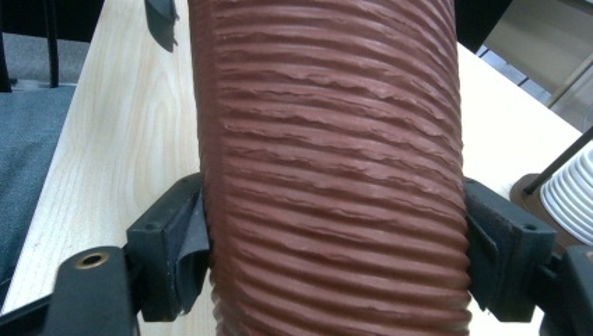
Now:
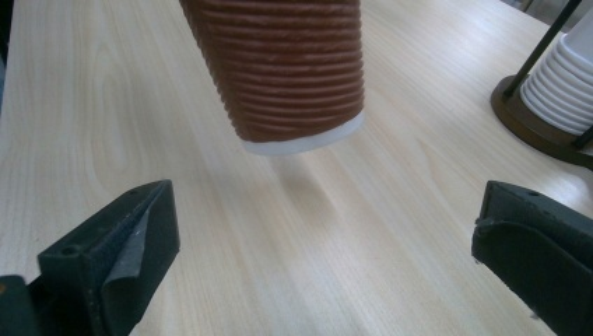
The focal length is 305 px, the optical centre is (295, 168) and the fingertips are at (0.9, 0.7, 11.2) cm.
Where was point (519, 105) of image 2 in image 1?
[538, 205]
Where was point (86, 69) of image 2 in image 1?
[144, 92]
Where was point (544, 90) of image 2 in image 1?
[564, 196]
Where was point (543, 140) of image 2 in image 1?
[559, 245]
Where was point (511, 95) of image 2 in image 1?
[530, 193]
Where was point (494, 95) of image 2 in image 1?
[514, 190]
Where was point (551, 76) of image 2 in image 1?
[572, 184]
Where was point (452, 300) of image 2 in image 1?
out of view
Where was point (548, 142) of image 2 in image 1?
[562, 247]
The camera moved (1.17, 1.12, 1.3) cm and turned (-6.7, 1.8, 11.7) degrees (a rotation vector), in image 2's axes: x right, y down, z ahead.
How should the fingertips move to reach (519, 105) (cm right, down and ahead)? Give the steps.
In image 1: (538, 205)
Lens distortion: small
With the camera's turn undone = (538, 205) rotated by (6.7, -1.8, -11.7) degrees = (522, 121)
Disparity in y = 121 - 105 = 16 px
Pixels from centre = 121 - 168 = -47 px
Depth = (focal length * move down - pixels from centre * move ahead) / disparity = (305 * 1.12 - (-47) * 1.3) / 16 = (341.6 - (-61.1)) / 16 = 402.7 / 16 = 25.2 cm
Right of the camera: about 18.7 cm
Down from the camera: about -5.2 cm
Offset = (right, down, depth) - fingertips = (18.7, -5.2, 25.2) - (0.9, 0.7, 11.2) = (17.8, -5.9, 14.0) cm
Between the fingers? no
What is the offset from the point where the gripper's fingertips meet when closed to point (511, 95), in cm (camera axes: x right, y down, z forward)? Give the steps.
In image 1: (530, 193)
Lens distortion: small
With the camera's turn undone = (530, 193) rotated by (6.7, -1.8, -11.7) degrees = (513, 111)
Disparity in y = 111 - 95 = 16 px
Pixels from centre = 111 - 168 = -57 px
Depth = (focal length * move down - pixels from centre * move ahead) / disparity = (305 * 1.12 - (-57) * 1.3) / 16 = (341.6 - (-74.1)) / 16 = 415.7 / 16 = 26.0 cm
Right of the camera = (x - centre x) * depth / focal length = (511 - 295) * 26.0 / 305 = 18.4 cm
Down from the camera = (y - centre y) * depth / focal length = (95 - 168) * 26.0 / 305 = -6.2 cm
Offset = (right, down, depth) - fingertips = (18.4, -6.2, 26.0) - (0.9, 0.7, 11.2) = (17.5, -6.9, 14.8) cm
Between the fingers? no
